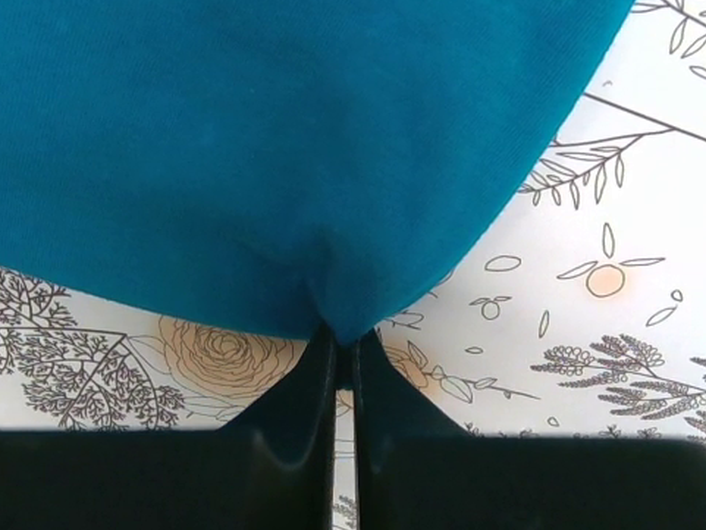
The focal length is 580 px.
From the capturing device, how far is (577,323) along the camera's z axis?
14.7 centimetres

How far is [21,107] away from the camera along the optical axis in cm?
11.4

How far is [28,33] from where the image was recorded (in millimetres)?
106

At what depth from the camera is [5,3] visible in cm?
10.3

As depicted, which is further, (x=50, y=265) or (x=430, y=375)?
(x=430, y=375)

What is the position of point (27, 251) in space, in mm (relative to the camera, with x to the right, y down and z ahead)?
(-76, -3, 134)

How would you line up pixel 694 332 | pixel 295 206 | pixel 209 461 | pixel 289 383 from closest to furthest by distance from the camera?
pixel 209 461, pixel 289 383, pixel 295 206, pixel 694 332

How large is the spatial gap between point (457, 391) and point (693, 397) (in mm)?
65

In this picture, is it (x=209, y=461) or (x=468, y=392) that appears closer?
(x=209, y=461)

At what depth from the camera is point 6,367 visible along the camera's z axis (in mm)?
166

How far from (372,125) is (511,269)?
52mm

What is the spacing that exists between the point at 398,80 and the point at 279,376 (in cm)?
9.0

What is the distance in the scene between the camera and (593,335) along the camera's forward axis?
0.148 meters

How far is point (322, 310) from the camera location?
0.455ft

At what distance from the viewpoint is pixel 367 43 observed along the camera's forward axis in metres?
0.105

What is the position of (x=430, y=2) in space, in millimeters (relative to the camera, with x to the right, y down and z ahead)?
(14, -46, 101)

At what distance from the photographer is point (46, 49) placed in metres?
0.108

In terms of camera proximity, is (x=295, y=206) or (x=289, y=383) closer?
(x=289, y=383)

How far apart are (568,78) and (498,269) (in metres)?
0.048

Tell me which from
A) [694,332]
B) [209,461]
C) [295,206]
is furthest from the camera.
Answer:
[694,332]

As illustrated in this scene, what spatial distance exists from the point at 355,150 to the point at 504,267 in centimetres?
4.9

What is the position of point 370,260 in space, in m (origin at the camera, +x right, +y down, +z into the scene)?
(0.004, -0.001, 0.128)
